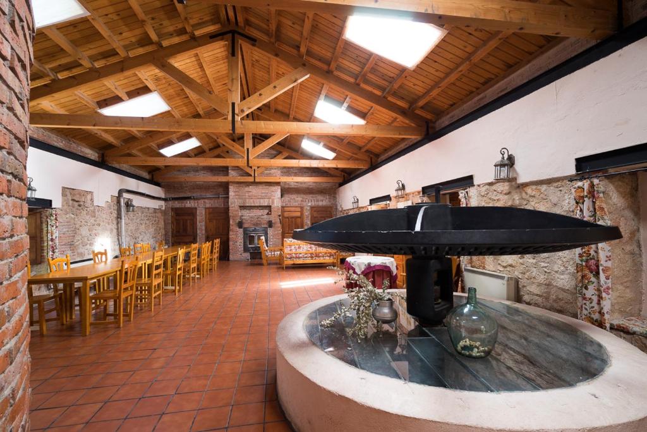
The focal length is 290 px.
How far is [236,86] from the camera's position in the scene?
507 cm

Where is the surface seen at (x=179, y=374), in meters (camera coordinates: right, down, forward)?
(-1.29, 1.42, 2.62)

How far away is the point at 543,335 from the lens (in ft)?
6.70

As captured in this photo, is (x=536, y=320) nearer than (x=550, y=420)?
No

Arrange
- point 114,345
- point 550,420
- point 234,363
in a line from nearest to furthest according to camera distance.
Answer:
point 550,420, point 234,363, point 114,345

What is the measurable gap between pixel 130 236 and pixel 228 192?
3820mm

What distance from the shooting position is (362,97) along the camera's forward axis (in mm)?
5348

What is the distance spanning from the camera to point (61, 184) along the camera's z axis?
235 inches

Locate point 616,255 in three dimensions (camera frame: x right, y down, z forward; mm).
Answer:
(2579, 344, 2570)

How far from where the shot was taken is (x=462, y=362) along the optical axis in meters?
1.72

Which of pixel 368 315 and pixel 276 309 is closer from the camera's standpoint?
pixel 368 315

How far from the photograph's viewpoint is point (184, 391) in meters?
2.36

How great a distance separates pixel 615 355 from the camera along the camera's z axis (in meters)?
1.65

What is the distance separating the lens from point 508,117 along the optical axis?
3.68 metres

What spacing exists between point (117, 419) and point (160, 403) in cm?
26

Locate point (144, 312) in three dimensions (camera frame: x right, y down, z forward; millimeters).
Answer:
(-2748, 1483, 4488)

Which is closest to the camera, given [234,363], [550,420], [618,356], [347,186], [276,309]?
[550,420]

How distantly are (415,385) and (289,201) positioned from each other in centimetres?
1084

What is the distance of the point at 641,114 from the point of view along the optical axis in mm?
2340

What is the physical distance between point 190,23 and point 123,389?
17.4ft

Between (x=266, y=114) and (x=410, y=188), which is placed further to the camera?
(x=266, y=114)

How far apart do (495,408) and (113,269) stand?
464 centimetres

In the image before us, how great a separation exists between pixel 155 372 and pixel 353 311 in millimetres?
1892
